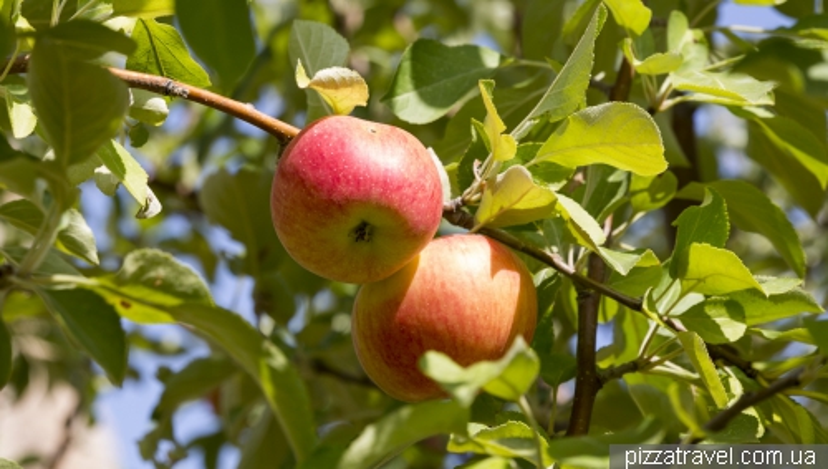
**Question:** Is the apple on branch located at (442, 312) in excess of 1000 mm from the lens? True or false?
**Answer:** False

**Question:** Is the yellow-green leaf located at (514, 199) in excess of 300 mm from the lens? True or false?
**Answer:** True

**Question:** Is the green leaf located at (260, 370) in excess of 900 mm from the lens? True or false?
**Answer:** False

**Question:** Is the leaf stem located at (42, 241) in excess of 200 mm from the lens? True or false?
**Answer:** True

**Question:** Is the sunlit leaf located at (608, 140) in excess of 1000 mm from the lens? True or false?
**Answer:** False

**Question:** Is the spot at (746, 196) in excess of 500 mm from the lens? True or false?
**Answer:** True

